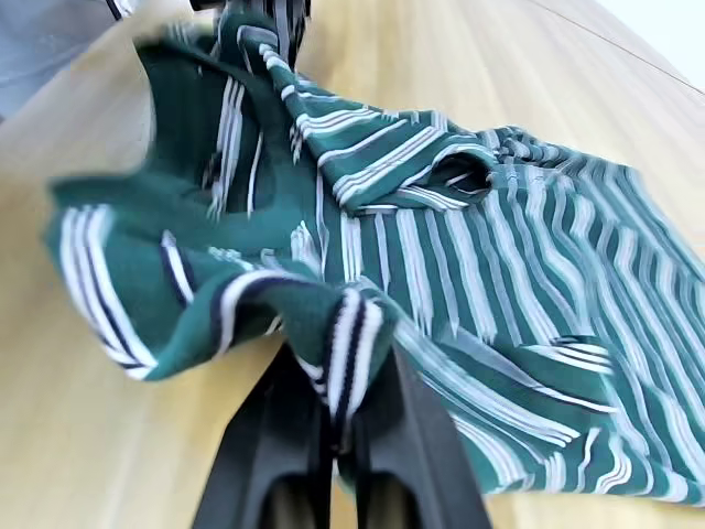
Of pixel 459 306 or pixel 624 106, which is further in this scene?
pixel 624 106

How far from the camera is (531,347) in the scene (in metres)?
0.182

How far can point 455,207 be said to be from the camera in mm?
238

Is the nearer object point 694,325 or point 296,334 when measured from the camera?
point 296,334

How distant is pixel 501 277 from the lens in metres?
0.211

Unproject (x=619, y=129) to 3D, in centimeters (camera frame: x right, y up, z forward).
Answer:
(32.8, 18.8, 40.8)

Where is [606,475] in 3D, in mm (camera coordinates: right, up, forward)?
(112, -84, 146)

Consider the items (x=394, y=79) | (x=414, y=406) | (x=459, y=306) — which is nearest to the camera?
(x=414, y=406)

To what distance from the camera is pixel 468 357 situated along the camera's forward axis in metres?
0.166

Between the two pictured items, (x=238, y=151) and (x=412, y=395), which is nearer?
(x=412, y=395)

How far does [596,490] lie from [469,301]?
0.335 ft

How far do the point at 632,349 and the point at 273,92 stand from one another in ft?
0.902

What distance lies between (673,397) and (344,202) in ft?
0.718

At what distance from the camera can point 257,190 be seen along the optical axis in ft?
0.621

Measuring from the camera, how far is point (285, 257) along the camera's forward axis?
17.1cm

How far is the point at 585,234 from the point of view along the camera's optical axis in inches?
10.04

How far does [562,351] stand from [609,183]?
8.50 inches

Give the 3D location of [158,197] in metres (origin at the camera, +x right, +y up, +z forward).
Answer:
(-0.096, 0.042, 0.166)

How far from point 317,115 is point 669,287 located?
278 mm

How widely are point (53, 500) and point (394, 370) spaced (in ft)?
0.452

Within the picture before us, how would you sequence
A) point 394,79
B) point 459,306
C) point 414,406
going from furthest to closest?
point 394,79 > point 459,306 > point 414,406

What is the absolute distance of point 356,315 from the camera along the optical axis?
2.54 inches

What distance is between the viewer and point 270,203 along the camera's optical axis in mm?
187
